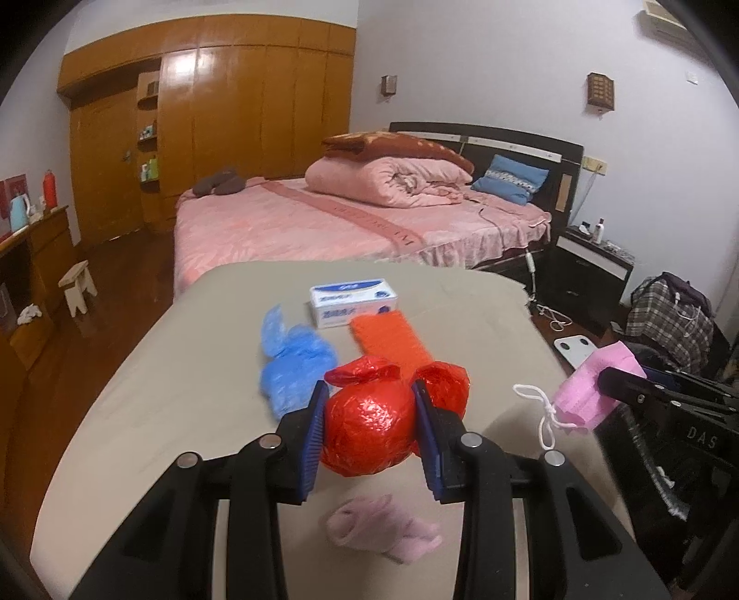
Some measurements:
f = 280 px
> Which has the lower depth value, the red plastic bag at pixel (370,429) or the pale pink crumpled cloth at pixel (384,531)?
the red plastic bag
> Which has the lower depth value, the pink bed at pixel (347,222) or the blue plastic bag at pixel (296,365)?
the blue plastic bag
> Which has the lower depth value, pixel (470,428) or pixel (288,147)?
pixel (470,428)
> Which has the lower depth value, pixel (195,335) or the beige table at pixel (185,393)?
the beige table at pixel (185,393)
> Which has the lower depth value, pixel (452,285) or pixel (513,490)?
pixel (513,490)
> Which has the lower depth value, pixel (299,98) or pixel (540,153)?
pixel (540,153)
